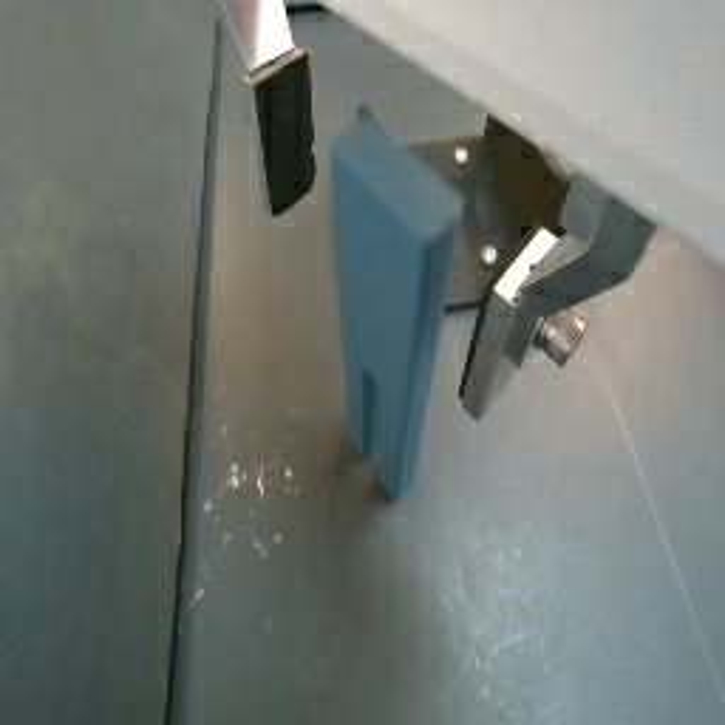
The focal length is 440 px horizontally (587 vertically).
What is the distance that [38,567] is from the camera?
17.7cm

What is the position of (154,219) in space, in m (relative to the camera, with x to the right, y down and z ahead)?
(-0.128, -0.069, 0.281)

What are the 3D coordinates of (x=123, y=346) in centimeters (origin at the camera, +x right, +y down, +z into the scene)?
(-12.4, -0.6, 23.6)

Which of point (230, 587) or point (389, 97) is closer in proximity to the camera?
point (230, 587)

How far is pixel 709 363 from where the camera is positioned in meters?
0.266

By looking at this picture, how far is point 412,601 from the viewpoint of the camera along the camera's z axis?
0.217m

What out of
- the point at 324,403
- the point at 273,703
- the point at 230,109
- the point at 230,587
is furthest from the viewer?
the point at 230,109

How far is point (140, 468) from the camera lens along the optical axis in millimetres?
219

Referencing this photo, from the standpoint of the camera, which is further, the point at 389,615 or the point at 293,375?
the point at 293,375

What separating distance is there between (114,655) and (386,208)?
17.9 centimetres

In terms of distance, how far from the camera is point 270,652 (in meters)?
0.210

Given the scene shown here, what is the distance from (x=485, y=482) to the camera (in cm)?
24.0

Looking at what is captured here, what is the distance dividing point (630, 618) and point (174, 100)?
1.265 ft

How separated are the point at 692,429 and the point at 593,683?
0.127 m

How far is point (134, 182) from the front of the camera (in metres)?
0.281

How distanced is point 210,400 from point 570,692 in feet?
0.714

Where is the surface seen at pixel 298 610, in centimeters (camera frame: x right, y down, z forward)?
(-2.7, 9.2, 21.7)

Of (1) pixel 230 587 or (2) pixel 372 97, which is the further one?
(2) pixel 372 97

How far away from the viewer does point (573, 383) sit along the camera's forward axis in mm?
263

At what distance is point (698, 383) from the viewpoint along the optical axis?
26.1 centimetres

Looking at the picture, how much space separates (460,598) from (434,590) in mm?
13

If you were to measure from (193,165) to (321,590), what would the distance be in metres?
0.245

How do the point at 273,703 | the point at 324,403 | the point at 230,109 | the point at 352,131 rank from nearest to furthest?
the point at 352,131 → the point at 273,703 → the point at 324,403 → the point at 230,109
